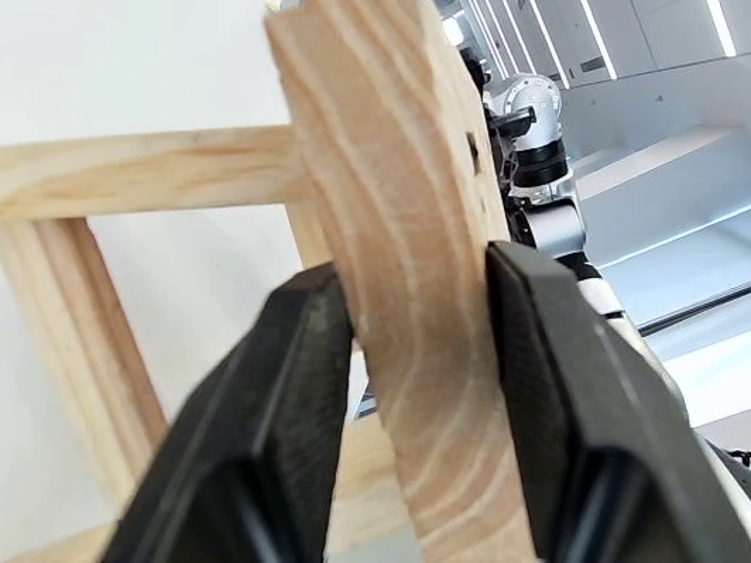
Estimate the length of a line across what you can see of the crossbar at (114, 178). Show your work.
Real size ≈ 2.0 cm
Opposite edges: (111, 137), (117, 213)
Size in pixels = sqrt((117 - 111)^2 + (213 - 137)^2) = 76 px
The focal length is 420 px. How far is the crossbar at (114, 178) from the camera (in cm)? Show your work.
Distance from the camera = focal length * real size / size in pixels = 420 * 2.0 / 76 = 11.1 cm
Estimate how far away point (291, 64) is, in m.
0.08
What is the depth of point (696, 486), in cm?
4.5
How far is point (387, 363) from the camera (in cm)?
8.6
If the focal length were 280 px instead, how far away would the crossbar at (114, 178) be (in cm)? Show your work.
Distance from the camera = focal length * real size / size in pixels = 280 * 2.0 / 76 = 7.4 cm
